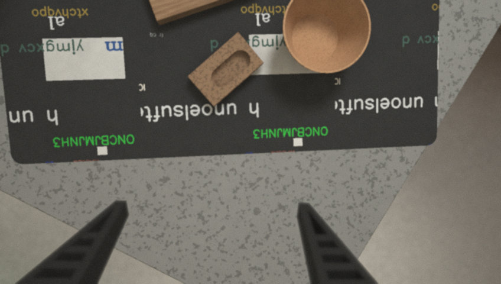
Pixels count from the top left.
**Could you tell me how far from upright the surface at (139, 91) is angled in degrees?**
90 degrees

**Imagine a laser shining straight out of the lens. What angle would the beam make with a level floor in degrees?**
83 degrees

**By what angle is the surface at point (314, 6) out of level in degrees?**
64 degrees

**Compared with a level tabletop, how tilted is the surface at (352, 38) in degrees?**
68 degrees

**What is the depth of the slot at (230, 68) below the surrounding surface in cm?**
0.8 cm

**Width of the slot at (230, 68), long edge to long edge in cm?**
2.0 cm

